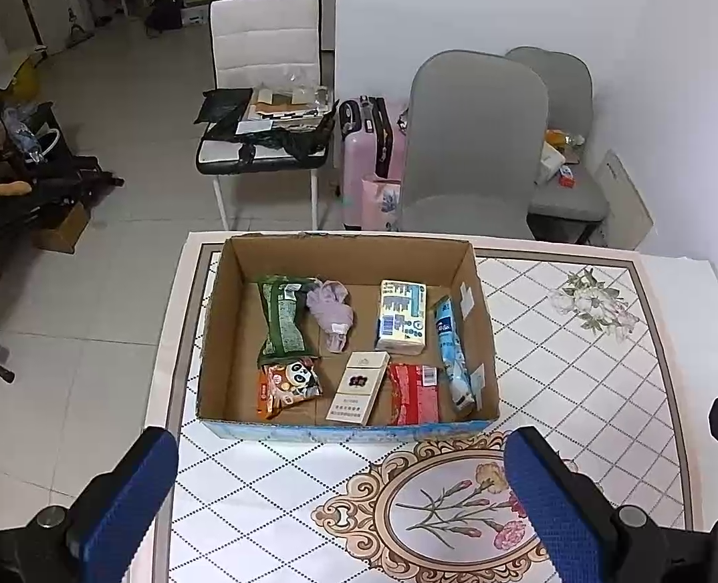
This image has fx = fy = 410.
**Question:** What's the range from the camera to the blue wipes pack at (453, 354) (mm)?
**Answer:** About 538 millimeters.

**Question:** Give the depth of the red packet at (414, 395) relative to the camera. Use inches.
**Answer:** About 19.6 inches.

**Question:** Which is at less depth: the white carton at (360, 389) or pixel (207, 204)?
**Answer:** The white carton at (360, 389).

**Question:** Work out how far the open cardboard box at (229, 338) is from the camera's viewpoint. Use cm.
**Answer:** About 53.8 centimeters.

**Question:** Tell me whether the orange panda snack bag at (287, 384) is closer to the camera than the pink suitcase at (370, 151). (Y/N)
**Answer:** Y.

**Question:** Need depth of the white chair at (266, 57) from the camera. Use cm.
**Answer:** About 128.5 centimeters.

